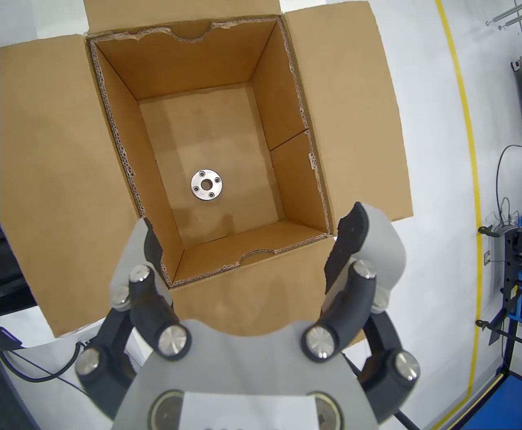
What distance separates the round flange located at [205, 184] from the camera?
about 368 millimeters
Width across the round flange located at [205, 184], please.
about 55 millimeters
